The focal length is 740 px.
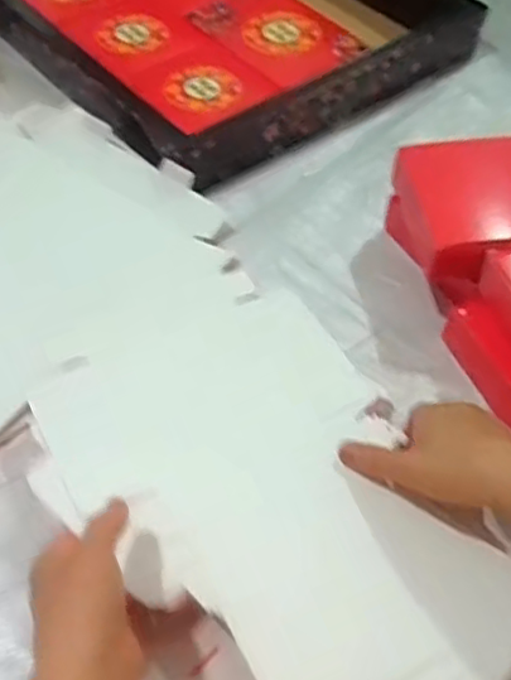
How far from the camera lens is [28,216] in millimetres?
684

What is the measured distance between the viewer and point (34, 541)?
51.5 cm

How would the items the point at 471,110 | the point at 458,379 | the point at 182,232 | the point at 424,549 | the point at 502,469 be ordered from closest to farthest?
the point at 502,469 → the point at 424,549 → the point at 458,379 → the point at 182,232 → the point at 471,110

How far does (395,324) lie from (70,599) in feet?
1.278

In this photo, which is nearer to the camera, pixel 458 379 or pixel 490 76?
pixel 458 379

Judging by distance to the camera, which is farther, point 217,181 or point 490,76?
point 490,76

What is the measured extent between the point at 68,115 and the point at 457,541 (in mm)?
536

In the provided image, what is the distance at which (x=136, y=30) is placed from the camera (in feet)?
2.705

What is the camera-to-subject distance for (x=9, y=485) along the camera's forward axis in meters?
0.536

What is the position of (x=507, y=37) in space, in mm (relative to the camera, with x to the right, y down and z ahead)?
(289, -344, 903)

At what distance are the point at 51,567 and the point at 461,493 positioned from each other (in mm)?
252

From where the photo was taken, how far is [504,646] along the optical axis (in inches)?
17.73

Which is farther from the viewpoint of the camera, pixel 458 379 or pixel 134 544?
pixel 458 379

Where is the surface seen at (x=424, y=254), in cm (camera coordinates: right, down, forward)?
(14.3, -7.1, 64.3)

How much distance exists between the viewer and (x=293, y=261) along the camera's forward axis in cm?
68.6

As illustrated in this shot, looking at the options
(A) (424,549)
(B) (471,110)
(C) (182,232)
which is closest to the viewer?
(A) (424,549)

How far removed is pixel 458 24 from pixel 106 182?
424 mm

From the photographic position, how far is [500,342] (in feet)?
1.917

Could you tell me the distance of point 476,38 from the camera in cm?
88.6

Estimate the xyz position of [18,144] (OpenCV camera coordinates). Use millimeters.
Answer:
(-227, -185, 719)

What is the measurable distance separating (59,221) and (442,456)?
16.19 inches

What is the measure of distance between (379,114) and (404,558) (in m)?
0.511

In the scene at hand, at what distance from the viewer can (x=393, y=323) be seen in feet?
2.148
